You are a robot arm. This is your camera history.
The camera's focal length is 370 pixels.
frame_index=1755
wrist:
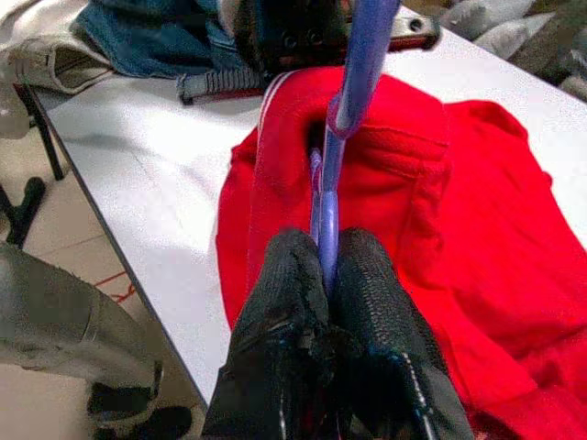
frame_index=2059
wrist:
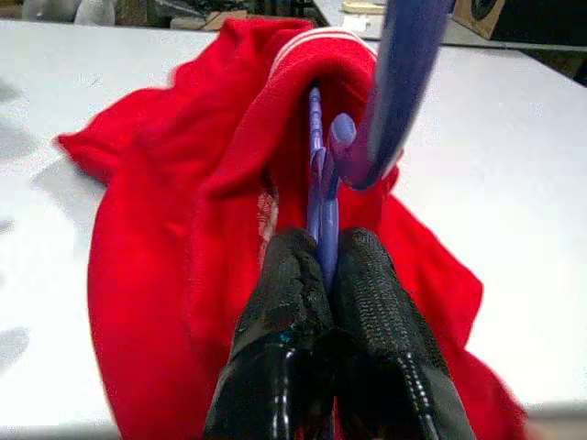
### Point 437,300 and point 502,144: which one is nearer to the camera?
point 437,300

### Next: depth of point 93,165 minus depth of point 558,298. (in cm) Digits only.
5.0

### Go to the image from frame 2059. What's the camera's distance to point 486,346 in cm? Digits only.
21.4

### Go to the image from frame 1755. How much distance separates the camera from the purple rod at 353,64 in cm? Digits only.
5.8

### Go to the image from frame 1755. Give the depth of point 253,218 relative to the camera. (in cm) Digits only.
12.7

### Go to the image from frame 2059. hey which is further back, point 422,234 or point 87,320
point 422,234

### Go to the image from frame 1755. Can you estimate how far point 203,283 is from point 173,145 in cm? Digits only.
14.9

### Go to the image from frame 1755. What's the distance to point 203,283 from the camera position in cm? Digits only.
24.1

